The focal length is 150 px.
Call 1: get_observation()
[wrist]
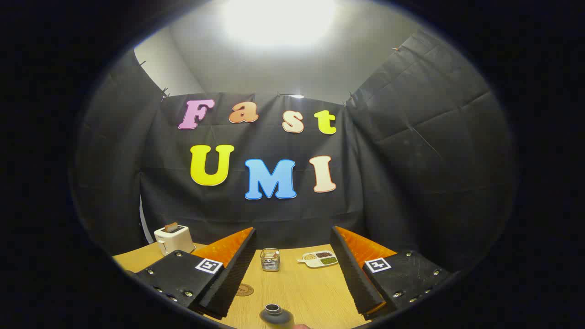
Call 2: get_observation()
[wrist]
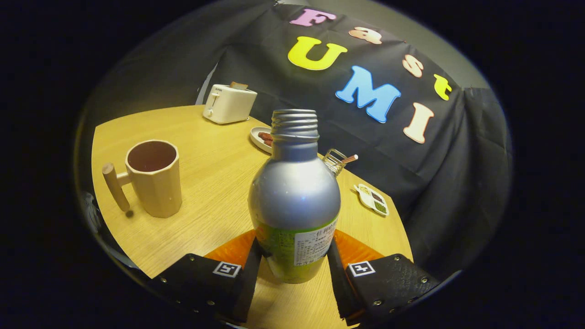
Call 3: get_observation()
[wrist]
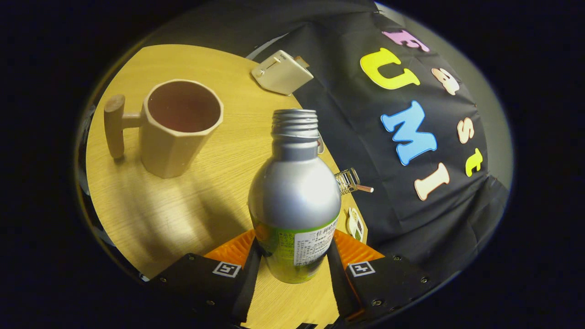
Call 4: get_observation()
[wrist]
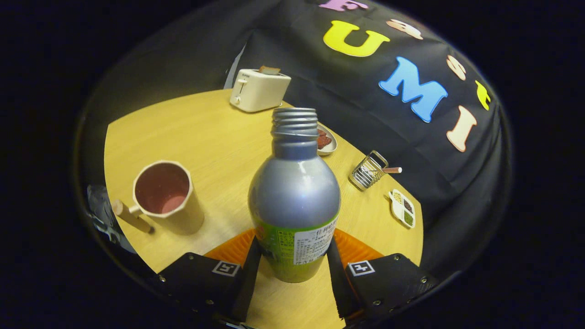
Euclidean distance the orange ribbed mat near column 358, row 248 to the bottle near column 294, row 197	7.8 cm
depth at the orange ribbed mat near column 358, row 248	9.7 cm
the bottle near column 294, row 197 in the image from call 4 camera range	7.6 cm
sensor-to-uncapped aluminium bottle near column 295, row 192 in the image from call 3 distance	7.7 cm
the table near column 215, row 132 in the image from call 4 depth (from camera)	38.7 cm
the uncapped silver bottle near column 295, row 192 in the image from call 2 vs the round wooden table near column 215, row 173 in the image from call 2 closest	The uncapped silver bottle
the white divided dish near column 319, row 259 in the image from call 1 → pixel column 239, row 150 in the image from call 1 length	88.2 cm
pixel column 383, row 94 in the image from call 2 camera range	61.3 cm
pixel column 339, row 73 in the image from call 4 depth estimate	56.6 cm
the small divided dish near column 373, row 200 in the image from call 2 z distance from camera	49.4 cm
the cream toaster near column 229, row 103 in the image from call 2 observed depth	50.2 cm
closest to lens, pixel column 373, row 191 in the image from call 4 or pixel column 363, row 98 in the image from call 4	Pixel column 373, row 191 in the image from call 4
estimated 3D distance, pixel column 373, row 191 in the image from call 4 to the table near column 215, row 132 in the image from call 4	54.2 cm
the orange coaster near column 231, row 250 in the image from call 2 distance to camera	9.5 cm
